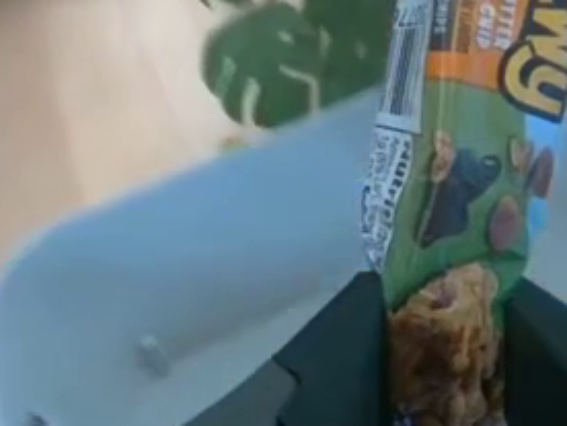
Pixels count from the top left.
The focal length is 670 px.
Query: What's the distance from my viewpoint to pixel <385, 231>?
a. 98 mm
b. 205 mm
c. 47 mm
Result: a
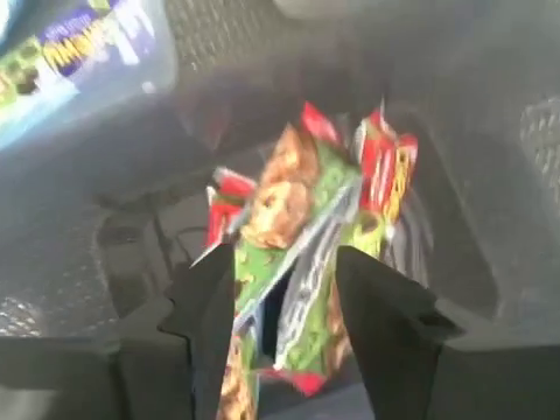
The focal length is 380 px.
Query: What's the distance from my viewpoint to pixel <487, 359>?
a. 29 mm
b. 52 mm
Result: b
